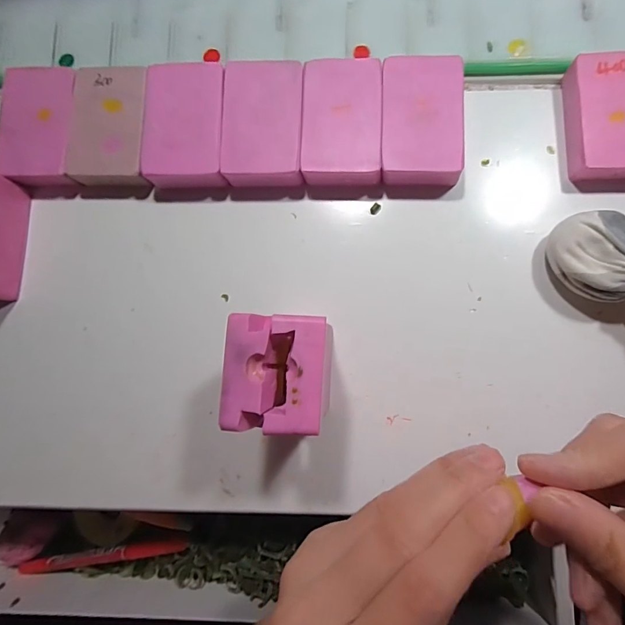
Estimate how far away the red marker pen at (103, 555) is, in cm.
29.2
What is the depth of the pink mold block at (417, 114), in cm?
23.1
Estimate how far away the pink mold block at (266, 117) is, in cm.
23.0
